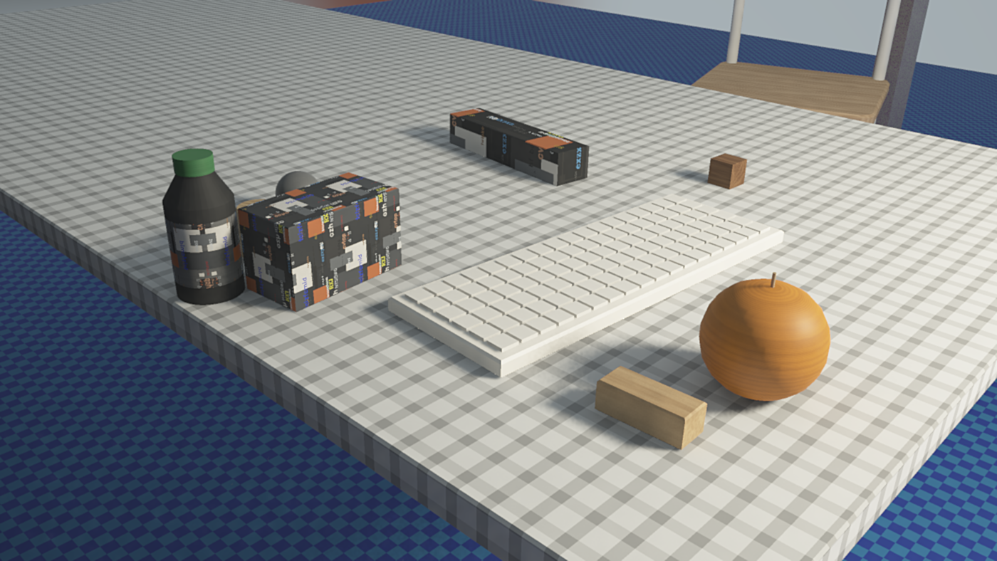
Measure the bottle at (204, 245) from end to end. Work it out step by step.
Physical size ≈ 12.2 cm
Edges: (191, 149), (212, 304)
Apparent size = √((212 − 191)² + (304 − 149)²) = 156 px
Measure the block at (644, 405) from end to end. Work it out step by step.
Physical size ≈ 7.2 cm
Edges: (596, 384), (703, 430)
Apparent size = √((703 − 596)² + (430 − 384)²) = 116 px
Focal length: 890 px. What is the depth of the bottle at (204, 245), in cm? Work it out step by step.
Distance = focal length × physical size ÷ apparent size = 890 × 12.2 ÷ 156 = 69.6 cm
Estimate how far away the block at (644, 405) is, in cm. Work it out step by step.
Distance = focal length × physical size ÷ apparent size = 890 × 7.2 ÷ 116 = 55.2 cm
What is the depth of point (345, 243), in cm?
71.4
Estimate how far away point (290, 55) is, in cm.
153.4
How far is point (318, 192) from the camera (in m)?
0.732
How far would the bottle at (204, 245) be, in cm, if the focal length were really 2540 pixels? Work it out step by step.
Distance = focal length × physical size ÷ apparent size = 2540 × 12.2 ÷ 156 = 198.6 cm
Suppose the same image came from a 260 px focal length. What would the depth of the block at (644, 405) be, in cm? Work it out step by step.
Distance = focal length × physical size ÷ apparent size = 260 × 7.2 ÷ 116 = 16.1 cm
